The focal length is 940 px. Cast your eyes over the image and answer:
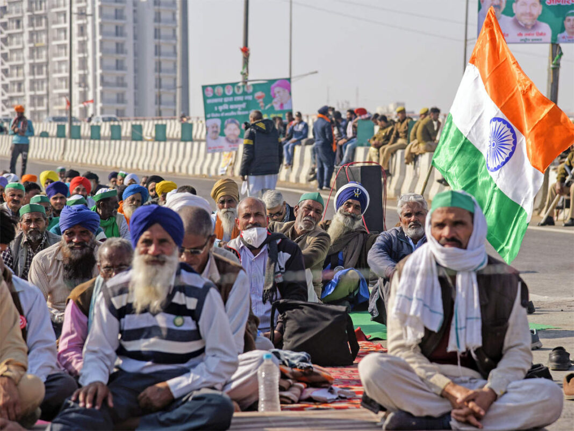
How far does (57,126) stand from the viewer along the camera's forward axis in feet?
152

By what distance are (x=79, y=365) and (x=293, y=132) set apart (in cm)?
2190

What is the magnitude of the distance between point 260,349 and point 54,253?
1.66 meters

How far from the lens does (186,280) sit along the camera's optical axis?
14.0 ft

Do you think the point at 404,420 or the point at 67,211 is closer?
the point at 404,420

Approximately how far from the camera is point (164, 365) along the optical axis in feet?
14.1

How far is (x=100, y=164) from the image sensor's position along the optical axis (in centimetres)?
3616

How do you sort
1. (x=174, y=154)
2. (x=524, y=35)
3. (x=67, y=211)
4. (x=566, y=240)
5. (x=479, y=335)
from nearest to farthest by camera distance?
(x=479, y=335) < (x=67, y=211) < (x=566, y=240) < (x=524, y=35) < (x=174, y=154)

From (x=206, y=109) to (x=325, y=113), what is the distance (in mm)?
3118

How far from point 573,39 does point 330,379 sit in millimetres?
15399

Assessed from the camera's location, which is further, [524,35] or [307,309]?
[524,35]

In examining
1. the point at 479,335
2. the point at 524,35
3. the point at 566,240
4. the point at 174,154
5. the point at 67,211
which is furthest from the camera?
the point at 174,154

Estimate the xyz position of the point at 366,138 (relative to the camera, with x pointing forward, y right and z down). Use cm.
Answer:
(2350, 199, -193)

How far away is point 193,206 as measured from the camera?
507 centimetres

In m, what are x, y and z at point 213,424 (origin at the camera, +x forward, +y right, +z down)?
(4.18, -0.33, 0.93)

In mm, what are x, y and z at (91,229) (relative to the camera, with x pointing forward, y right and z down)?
(6648, -1390, 99)

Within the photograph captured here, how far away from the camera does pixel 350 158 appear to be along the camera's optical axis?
23.4 m

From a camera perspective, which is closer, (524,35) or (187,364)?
(187,364)

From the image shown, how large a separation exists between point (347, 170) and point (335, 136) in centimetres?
1369

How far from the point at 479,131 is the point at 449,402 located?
4218 mm

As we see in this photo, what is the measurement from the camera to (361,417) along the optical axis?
4.58 meters

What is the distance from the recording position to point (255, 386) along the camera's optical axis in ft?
16.2

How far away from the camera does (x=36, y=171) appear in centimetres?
3241
